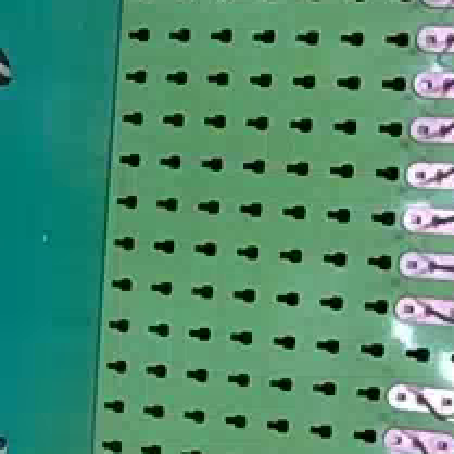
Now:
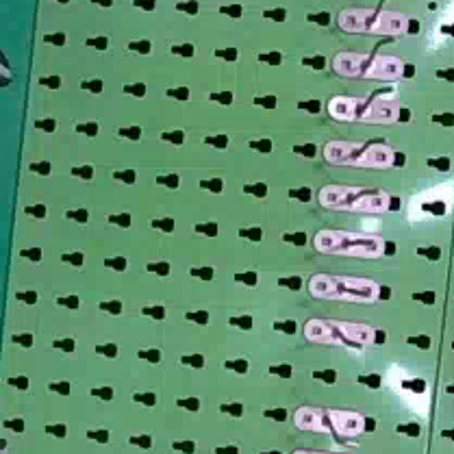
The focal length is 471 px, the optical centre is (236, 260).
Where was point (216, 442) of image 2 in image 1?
[309, 421]
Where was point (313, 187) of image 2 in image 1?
[401, 166]
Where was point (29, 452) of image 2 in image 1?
[129, 433]
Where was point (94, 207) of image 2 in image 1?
[183, 195]
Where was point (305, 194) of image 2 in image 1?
[392, 173]
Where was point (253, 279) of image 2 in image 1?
[342, 260]
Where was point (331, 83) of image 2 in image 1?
[416, 60]
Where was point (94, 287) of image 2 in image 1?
[186, 273]
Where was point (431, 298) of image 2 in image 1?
out of view
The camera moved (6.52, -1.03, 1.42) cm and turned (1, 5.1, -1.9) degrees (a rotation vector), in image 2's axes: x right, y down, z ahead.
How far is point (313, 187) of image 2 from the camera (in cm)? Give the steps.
Same point in image 1: (401, 166)
Lens distortion: small
Without the rotation = (401, 166) rotated by (-1, -5.1, 1.9) degrees = (358, 182)
Shift in x = 358 − 313 = 45 px
Pixels from centre = 358 − 236 = 122 px
Depth = (focal length × move right − pixels from centre × move ahead) ÷ shift = (471 × 6.52 − 122 × 1.42) ÷ 45 = (3070.92 − 173.24) ÷ 45 = 2897.68 ÷ 45 = 64.4 cm
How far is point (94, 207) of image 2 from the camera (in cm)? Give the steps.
Same point in image 1: (183, 195)
Lens distortion: small
Without the rotation = (183, 195) rotated by (-1, -5.1, 1.9) degrees = (142, 200)
Shift in x = 142 − 94 = 48 px
Pixels from centre = 142 − 236 = -94 px
Depth = (focal length × move right − pixels from centre × move ahead) ÷ shift = (471 × 6.52 − (-94) × 1.42) ÷ 48 = (3070.92 − (-133.48)) ÷ 48 = 3204.4 ÷ 48 = 66.8 cm
